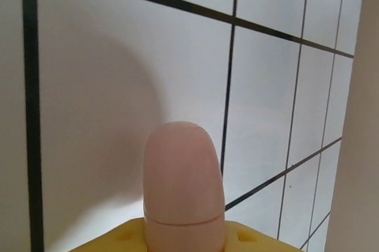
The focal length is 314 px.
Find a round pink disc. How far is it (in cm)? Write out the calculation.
Position in the image: (182, 186)
Opposite edges: (144, 211), (224, 209)
Span in the image = sqrt((224 - 144)^2 + (211 - 209)^2) = 80 px
Actual span ≈ 2.0 cm
Depth = focal length * actual span / span in the image = 314 * 2.0 / 80 = 7.8 cm
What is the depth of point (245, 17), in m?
0.159
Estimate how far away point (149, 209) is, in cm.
7.6
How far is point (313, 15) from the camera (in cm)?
23.8
